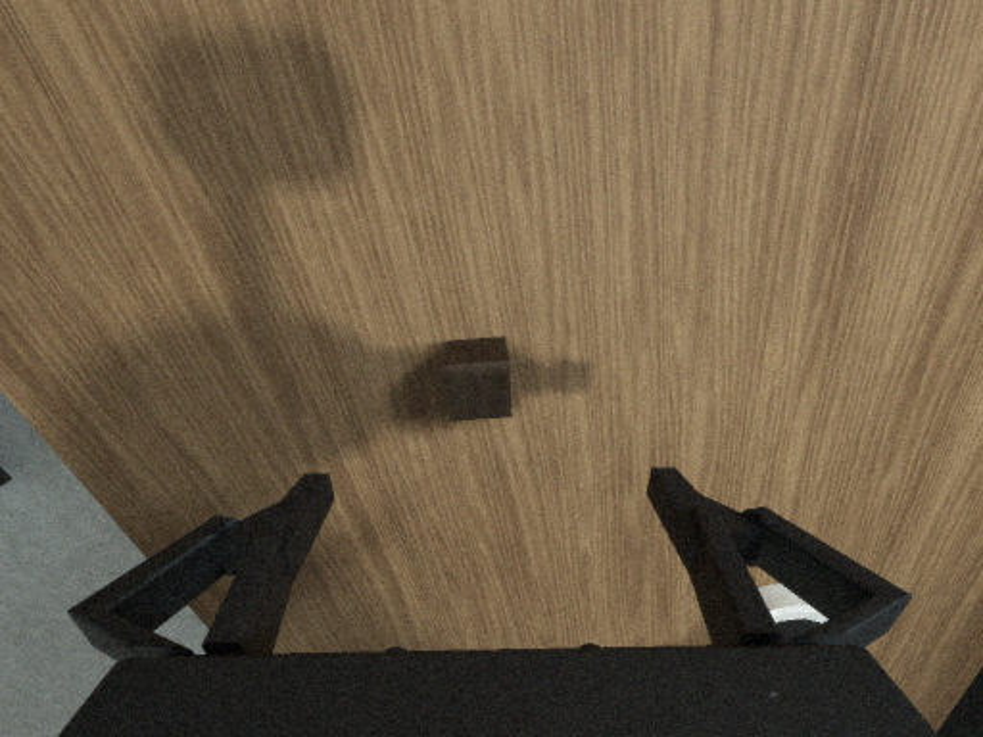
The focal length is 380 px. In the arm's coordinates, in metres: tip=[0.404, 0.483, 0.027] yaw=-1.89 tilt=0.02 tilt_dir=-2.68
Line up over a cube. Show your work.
Cube: pixel (477, 379)
Going straight down, the gripper lands at: (487, 392)
Error right in the picture ≈ -0.005 m
Error up in the picture ≈ 0.007 m
Picture right, in the arm's axes = (cos(yaw), sin(yaw)) = (cos(-1.89), sin(-1.89)) = (-0.314, -0.949)
Picture up, in the arm's axes = (-sin(yaw), cos(yaw)) = (0.949, -0.314)
Move = error right × picture right + error up × picture up = -0.005 × (-0.314, -0.949) + 0.007 × (0.949, -0.314) = (0.008, 0.003) m
Goal = tip + move = (0.404, 0.483) + (0.008, 0.003) = (0.412, 0.486) m
Length of the move = √(0.008² + 0.003²) = 0.009 m
Lined up already (within 0.02 m)? 0.009 < 0.02, so yes
